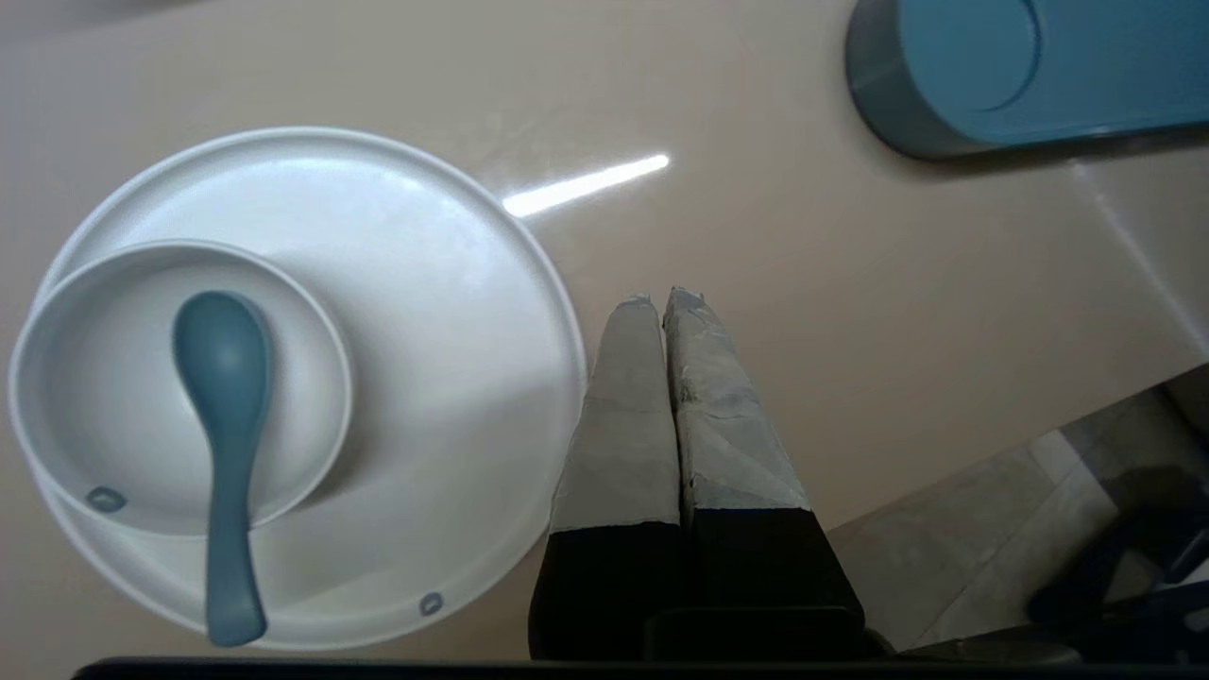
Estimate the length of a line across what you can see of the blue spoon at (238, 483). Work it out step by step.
Actual span: about 13.5 cm
Endpoints: (215, 292), (257, 638)
Span in the image = sqrt((257 - 215)^2 + (638 - 292)^2) = 349 px
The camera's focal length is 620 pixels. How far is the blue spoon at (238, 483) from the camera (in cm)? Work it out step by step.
Distance from the camera = focal length * actual span / span in the image = 620 * 13.5 / 349 = 24.0 cm
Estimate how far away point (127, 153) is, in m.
0.266
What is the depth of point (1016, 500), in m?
1.222
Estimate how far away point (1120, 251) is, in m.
0.364
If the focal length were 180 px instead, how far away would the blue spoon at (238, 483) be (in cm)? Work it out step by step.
Distance from the camera = focal length * actual span / span in the image = 180 * 13.5 / 349 = 7.0 cm
